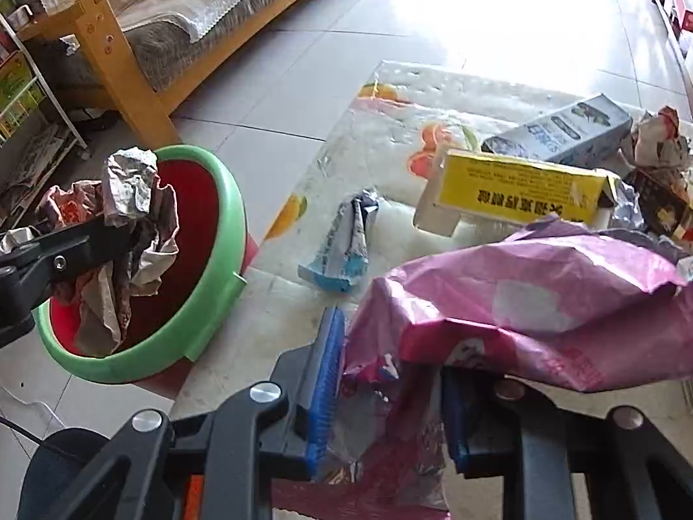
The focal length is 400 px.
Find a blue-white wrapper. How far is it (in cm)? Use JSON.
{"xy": [345, 238], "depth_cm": 29.4}
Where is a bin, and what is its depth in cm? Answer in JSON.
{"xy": [225, 231], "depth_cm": 29.2}
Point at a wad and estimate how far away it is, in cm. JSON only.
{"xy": [138, 212], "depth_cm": 13.2}
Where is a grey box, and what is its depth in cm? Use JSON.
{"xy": [564, 131], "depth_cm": 31.7}
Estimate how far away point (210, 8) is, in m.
1.00
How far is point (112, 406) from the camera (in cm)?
65.5
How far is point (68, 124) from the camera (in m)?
1.09
